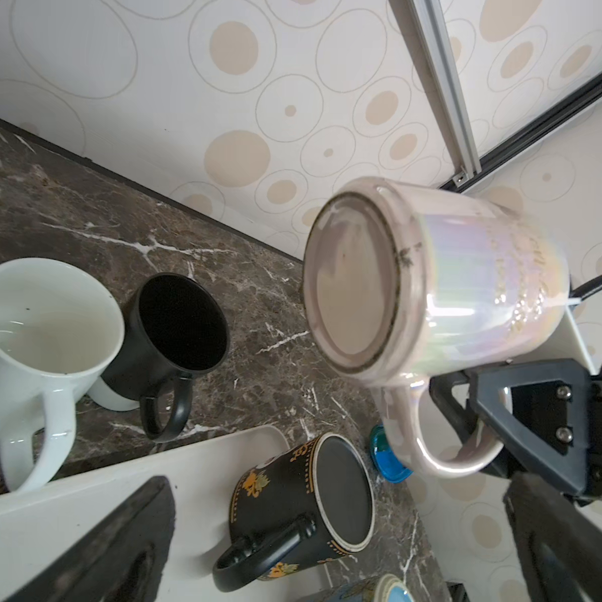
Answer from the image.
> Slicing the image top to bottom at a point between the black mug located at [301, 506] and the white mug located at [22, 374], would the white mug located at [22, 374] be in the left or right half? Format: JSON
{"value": "left"}
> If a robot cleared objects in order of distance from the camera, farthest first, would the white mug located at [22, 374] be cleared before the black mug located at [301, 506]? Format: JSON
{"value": "no"}
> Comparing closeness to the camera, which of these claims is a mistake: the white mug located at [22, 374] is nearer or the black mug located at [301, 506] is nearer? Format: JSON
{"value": "the black mug is nearer"}
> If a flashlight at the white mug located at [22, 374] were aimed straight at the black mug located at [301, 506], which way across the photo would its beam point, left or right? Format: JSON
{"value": "right"}
